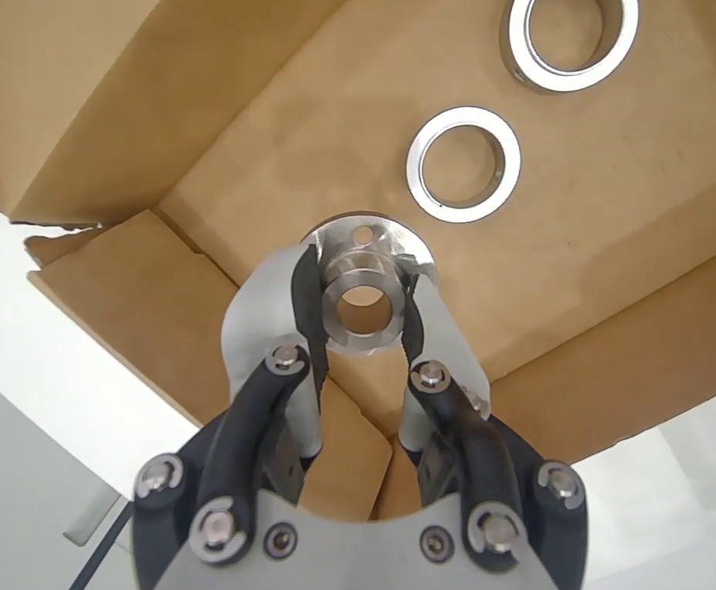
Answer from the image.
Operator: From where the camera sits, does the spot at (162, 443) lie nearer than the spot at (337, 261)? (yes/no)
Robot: no
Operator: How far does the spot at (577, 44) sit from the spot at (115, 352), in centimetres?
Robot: 23.5 centimetres
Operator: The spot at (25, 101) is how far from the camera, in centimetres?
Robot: 12.9 centimetres
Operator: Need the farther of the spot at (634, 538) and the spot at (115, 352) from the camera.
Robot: the spot at (634, 538)
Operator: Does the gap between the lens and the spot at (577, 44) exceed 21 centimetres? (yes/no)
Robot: no
